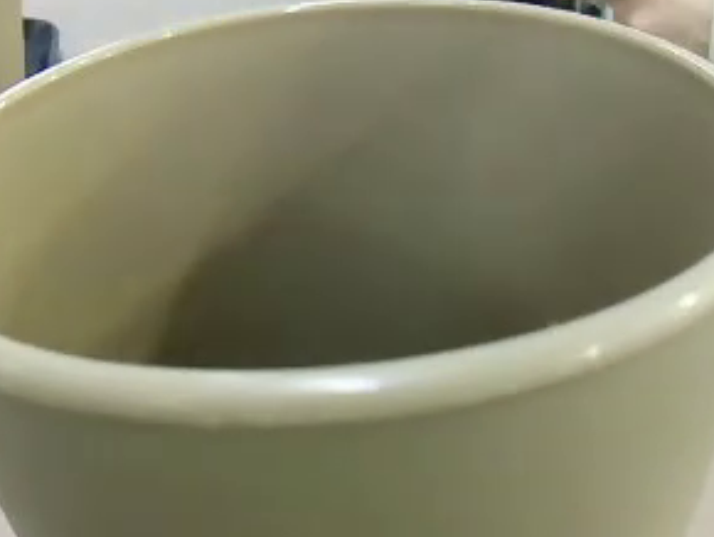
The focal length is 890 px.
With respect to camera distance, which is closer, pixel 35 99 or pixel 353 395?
pixel 353 395

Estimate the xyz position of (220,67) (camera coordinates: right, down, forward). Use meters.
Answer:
(-0.017, -0.025, 0.109)

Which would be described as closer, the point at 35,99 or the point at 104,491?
the point at 104,491

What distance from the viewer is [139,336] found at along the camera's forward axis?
0.112 meters

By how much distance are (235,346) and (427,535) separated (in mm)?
71

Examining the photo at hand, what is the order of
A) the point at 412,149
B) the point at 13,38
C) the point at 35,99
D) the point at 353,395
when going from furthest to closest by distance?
the point at 13,38 → the point at 412,149 → the point at 35,99 → the point at 353,395

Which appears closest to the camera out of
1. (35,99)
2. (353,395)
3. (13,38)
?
(353,395)

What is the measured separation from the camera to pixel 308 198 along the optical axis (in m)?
0.118

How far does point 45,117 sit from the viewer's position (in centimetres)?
9.5

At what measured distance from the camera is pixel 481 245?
0.116 metres

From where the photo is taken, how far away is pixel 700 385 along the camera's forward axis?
6.0 cm

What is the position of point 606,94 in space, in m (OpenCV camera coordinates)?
(0.028, -0.020, 0.098)

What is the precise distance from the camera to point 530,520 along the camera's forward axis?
0.057 m

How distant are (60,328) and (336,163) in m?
0.041

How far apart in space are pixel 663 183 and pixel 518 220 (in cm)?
2.3

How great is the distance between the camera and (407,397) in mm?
50

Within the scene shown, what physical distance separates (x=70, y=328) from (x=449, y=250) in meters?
0.050

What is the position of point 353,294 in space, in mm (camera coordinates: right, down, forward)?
(-1, 4, 124)

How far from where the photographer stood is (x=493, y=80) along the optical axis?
0.108 m

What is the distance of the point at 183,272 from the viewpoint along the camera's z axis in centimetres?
11.5

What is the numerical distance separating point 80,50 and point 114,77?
20.26 inches

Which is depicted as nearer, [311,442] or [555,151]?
[311,442]

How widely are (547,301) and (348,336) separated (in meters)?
0.030
